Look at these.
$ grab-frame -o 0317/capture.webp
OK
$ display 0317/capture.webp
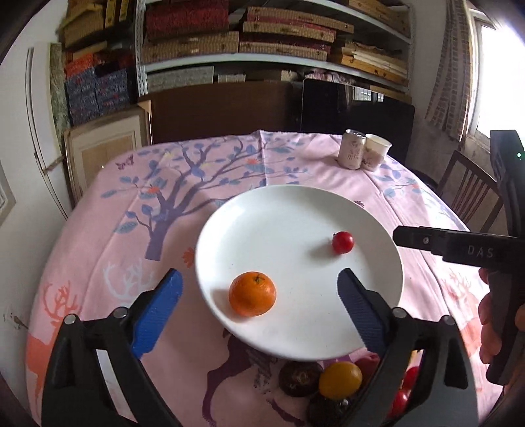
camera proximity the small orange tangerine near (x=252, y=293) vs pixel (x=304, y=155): the small orange tangerine near (x=252, y=293)
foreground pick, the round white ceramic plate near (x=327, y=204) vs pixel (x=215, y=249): pixel (x=215, y=249)
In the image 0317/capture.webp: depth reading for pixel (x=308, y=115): 1.034 meters
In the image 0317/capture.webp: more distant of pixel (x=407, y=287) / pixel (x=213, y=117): pixel (x=213, y=117)
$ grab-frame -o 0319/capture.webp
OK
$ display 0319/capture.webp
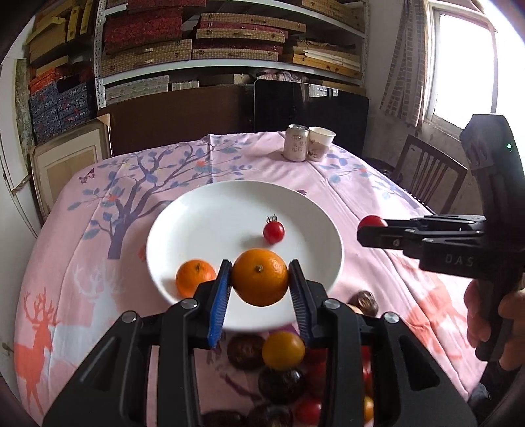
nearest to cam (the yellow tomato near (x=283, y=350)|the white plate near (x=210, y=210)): the yellow tomato
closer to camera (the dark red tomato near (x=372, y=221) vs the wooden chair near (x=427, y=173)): the dark red tomato
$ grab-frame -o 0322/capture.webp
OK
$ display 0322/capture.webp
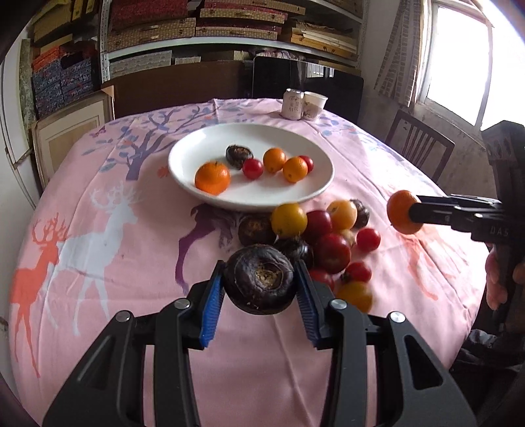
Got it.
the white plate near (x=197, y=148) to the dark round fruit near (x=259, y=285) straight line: 0.294 meters
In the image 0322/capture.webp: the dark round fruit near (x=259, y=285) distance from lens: 0.100 meters
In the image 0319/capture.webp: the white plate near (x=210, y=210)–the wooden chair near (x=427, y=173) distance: 0.951 meters
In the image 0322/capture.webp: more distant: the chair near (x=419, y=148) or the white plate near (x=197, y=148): the chair
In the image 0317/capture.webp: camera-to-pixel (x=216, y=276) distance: 0.211 meters
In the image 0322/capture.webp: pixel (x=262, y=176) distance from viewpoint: 0.302 meters
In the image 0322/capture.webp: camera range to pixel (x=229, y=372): 0.121 meters
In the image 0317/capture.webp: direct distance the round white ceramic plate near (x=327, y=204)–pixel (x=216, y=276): 0.204 meters
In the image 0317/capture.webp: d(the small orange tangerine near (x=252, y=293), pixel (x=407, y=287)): 0.220 meters
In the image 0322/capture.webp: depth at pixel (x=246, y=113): 0.547 meters
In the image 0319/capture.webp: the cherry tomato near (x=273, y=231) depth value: 0.270 meters
